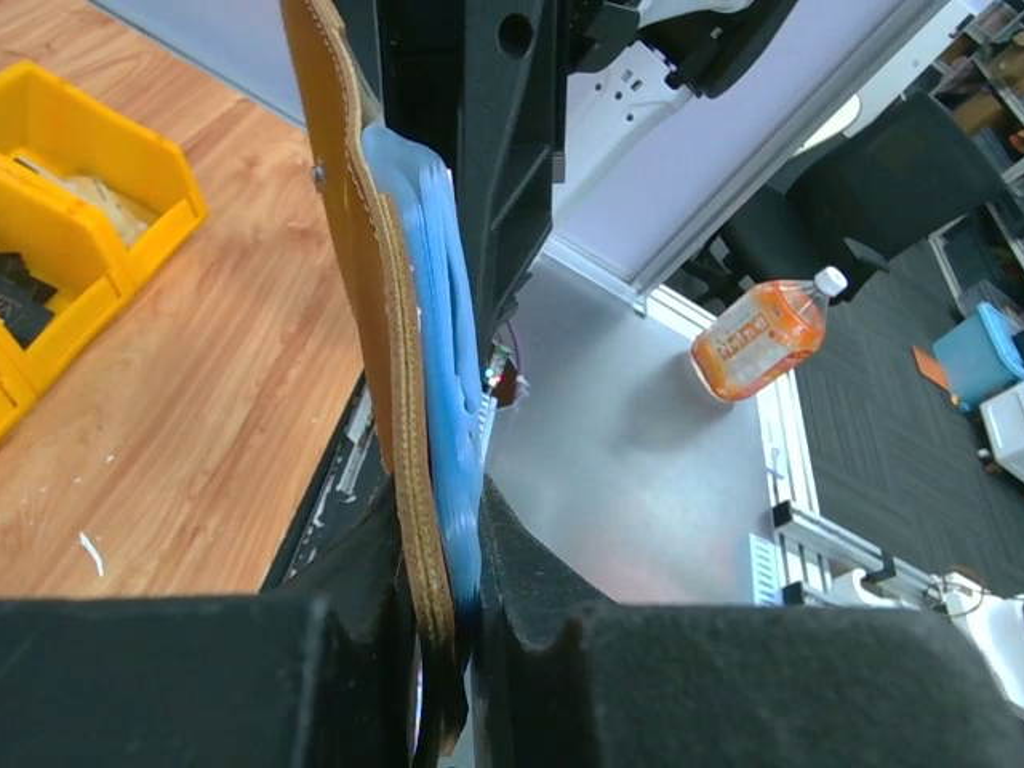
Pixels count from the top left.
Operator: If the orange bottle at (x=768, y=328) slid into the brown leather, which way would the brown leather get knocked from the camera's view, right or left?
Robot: left
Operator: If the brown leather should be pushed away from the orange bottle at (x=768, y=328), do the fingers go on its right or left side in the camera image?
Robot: right
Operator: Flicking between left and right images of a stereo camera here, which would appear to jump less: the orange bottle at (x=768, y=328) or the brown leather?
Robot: the orange bottle
